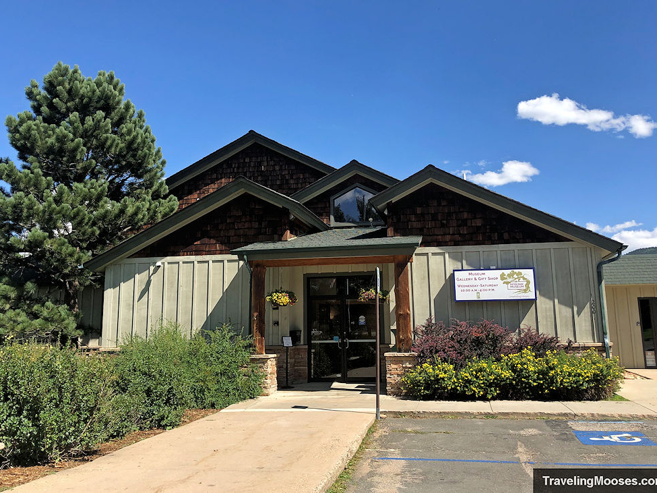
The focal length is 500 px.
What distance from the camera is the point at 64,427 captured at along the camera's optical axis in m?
6.07

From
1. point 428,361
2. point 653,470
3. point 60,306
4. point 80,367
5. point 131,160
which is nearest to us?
point 653,470

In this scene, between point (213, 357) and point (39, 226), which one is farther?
point (39, 226)

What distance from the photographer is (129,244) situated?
45.3ft

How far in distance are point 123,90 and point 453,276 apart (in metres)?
13.3

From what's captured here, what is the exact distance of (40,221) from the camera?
13.9m

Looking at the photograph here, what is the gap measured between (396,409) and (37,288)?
1117 cm

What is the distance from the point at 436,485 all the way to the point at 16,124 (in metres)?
15.9

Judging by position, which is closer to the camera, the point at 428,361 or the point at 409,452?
the point at 409,452

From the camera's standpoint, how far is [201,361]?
409 inches

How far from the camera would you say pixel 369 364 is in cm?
1327

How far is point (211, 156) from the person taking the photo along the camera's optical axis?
18.8 meters

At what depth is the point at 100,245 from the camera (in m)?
15.8

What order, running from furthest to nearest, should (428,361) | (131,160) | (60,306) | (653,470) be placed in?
(131,160) > (60,306) > (428,361) > (653,470)

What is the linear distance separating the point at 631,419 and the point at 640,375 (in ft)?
21.6

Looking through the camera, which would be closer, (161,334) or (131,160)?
(161,334)

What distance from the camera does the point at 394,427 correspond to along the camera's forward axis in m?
8.22

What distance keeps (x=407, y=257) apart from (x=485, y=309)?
2.40 m

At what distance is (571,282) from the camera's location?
11.9 meters

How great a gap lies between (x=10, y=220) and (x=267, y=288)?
7640mm

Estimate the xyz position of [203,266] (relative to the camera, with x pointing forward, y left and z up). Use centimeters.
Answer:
(1355, 336, -53)

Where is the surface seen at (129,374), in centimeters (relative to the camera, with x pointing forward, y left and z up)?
(832, 329, -212)

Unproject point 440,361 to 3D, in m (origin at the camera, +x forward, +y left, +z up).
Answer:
(10.56, -2.34, -2.42)
